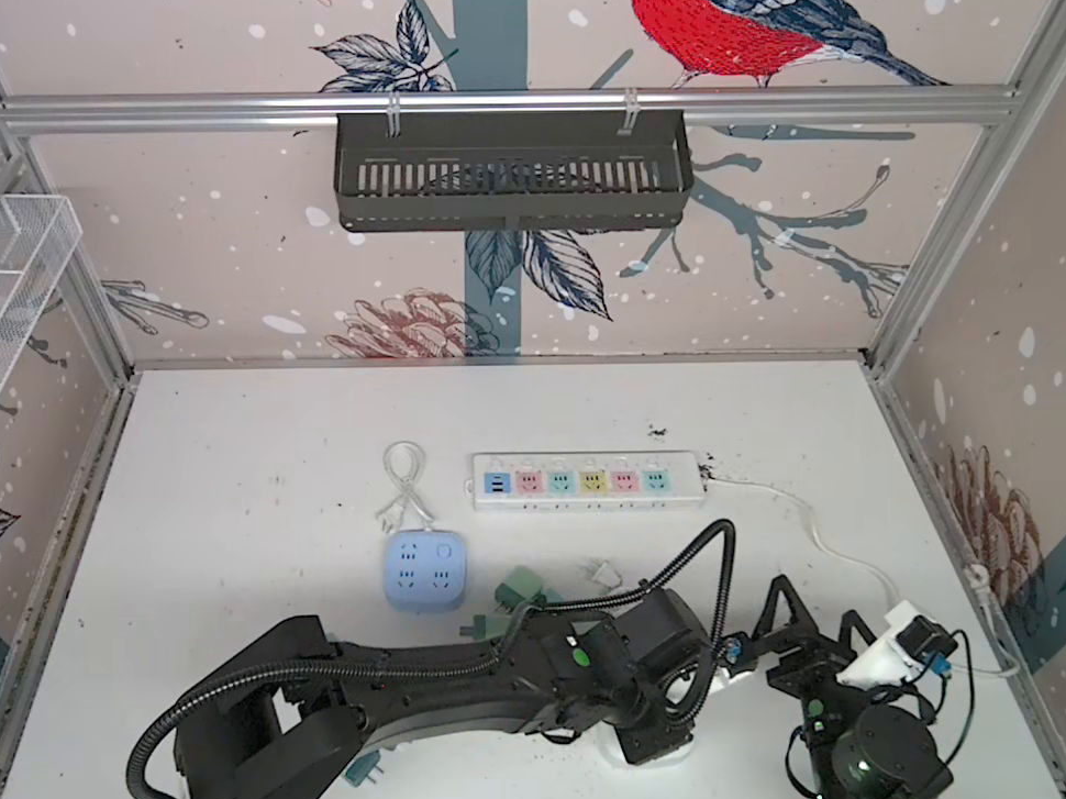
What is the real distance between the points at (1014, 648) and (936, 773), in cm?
55.1
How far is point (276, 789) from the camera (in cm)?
44.9
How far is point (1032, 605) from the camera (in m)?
0.953
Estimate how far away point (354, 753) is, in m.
0.452
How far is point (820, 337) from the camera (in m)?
1.247
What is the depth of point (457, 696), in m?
0.528
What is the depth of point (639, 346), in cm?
125.9
